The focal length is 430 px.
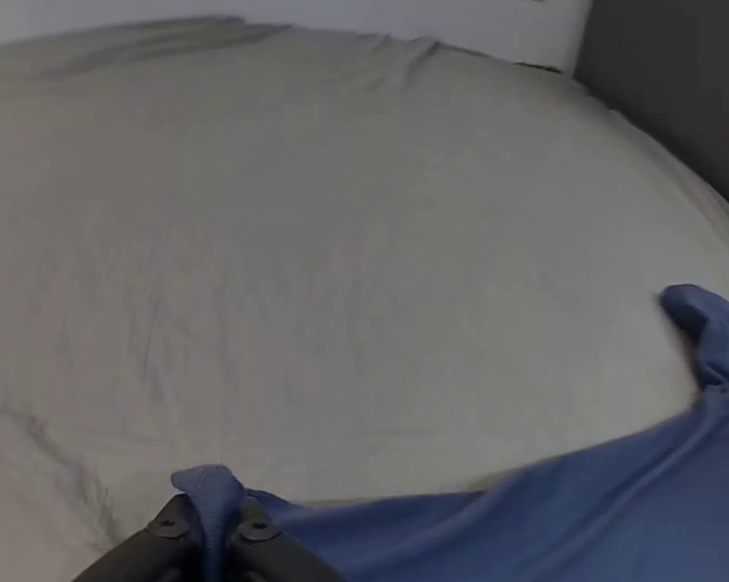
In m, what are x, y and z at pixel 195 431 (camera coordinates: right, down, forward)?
(-0.083, 0.073, 0.200)

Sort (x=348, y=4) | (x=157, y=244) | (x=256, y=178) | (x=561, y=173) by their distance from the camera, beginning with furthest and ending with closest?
1. (x=348, y=4)
2. (x=561, y=173)
3. (x=256, y=178)
4. (x=157, y=244)

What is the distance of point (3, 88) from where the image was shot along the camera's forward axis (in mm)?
485

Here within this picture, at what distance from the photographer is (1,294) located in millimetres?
221

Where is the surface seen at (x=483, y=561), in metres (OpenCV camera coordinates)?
(0.068, 0.129, 0.187)

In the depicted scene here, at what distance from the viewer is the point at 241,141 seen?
1.407ft

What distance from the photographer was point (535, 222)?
43.9 cm

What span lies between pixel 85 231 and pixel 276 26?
861 millimetres

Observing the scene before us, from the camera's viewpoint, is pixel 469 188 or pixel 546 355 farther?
pixel 469 188

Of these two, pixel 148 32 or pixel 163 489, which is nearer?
pixel 163 489

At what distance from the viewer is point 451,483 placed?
218 mm

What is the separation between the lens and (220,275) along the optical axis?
0.281 metres

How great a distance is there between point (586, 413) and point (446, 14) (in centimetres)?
114.3

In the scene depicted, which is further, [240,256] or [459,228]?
[459,228]

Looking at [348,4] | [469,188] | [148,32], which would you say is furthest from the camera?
[348,4]

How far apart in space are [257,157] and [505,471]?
347 mm

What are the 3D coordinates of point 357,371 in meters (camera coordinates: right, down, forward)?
(-0.003, 0.047, 0.254)

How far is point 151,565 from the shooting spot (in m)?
0.063

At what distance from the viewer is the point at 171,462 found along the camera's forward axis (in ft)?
0.607

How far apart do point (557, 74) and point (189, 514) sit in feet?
4.972

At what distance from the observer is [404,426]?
0.236 m

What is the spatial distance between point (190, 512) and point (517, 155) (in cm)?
59.3

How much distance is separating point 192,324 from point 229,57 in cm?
60.8
